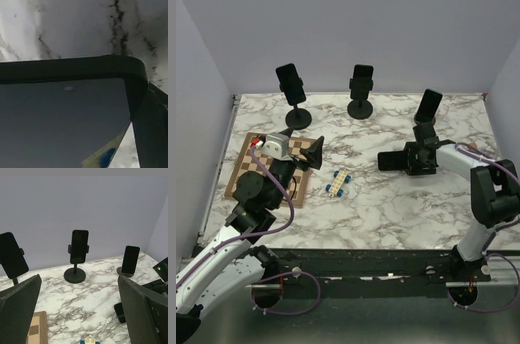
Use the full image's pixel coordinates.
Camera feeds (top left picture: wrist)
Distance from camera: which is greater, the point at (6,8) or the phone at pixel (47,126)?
The point at (6,8)

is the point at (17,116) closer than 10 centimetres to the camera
No

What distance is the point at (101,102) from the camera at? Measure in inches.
5.0 inches

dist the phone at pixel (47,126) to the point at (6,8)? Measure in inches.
2.8 inches

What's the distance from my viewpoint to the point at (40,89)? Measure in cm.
11.2 centimetres

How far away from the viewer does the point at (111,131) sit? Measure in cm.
16.0 centimetres

